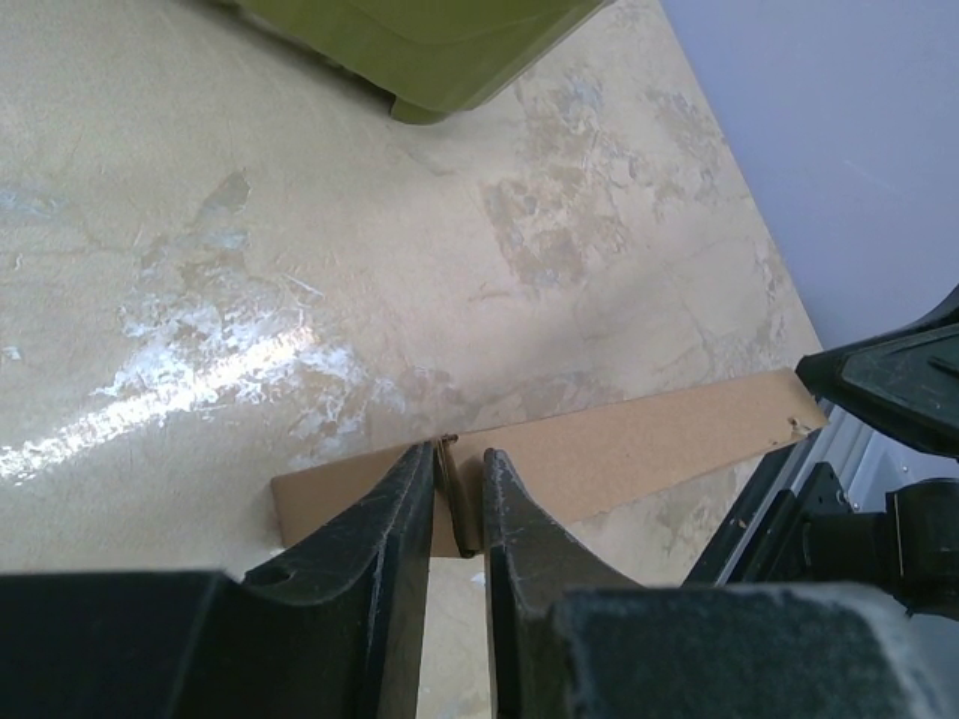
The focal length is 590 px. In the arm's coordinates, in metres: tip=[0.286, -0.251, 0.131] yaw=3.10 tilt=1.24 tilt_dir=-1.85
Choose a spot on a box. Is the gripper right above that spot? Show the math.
Box: pixel (585, 463)
Spot straight below the gripper: (456, 460)
Gap right in the picture: about 0.044 m
Gap up in the picture: about 0.003 m
Picture right, in the arm's axes = (cos(yaw), sin(yaw)) = (cos(3.10), sin(3.10)) = (-0.999, 0.042)
Picture up, in the arm's axes = (-sin(yaw), cos(yaw)) = (-0.042, -0.999)
Move = gap right * picture right + gap up * picture up = 0.044 * (-0.999, 0.042) + 0.003 * (-0.042, -0.999) = (-0.044, -0.001) m
New position = tip + move = (0.286, -0.251) + (-0.044, -0.001) = (0.242, -0.252) m
Length of the move = sqrt((-0.044)^2 + (-0.001)^2) = 0.044 m
Lined up (within 0.02 m)? 0.044 >= 0.02, so no
